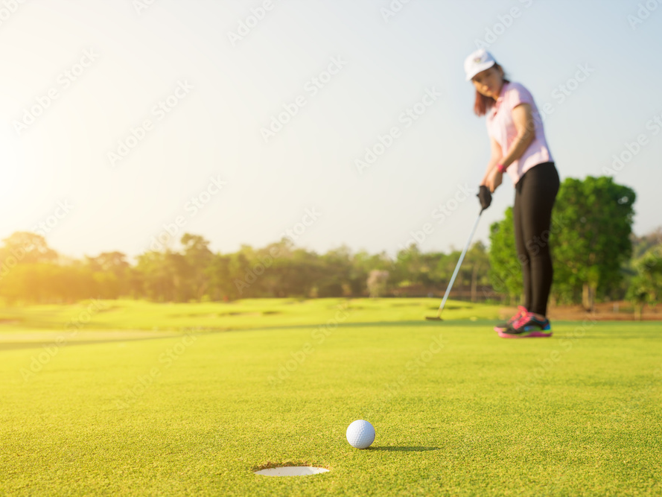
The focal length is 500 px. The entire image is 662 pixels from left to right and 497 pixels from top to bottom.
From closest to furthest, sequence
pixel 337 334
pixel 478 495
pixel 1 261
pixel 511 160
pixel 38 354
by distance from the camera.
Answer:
pixel 478 495
pixel 511 160
pixel 38 354
pixel 337 334
pixel 1 261

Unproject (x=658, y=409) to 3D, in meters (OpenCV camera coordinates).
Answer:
(1.81, 0.89, 2.72)

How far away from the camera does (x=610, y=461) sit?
74.5 inches

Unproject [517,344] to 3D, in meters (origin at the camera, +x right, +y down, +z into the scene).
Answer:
(2.45, 1.26, 6.51)

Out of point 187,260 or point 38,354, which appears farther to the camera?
point 187,260

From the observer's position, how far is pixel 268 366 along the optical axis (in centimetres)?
517

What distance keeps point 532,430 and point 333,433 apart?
3.09 feet

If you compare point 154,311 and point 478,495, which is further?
point 154,311

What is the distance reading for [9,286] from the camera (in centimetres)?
3462

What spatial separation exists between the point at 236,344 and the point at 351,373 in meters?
4.46

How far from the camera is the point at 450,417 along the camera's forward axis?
262cm

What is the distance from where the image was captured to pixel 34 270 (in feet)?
120

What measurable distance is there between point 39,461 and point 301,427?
1132 mm

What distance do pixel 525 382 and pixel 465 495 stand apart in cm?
229

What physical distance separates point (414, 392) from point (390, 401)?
322 mm

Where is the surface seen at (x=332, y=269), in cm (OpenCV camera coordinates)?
(16, 205, 4902)

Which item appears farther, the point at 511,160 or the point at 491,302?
the point at 491,302

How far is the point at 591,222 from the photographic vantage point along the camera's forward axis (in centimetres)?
3243

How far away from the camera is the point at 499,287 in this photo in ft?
132

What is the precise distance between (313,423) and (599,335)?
8240 millimetres

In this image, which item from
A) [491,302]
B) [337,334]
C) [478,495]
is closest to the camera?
[478,495]

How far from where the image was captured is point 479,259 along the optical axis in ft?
167

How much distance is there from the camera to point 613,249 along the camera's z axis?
31.5m
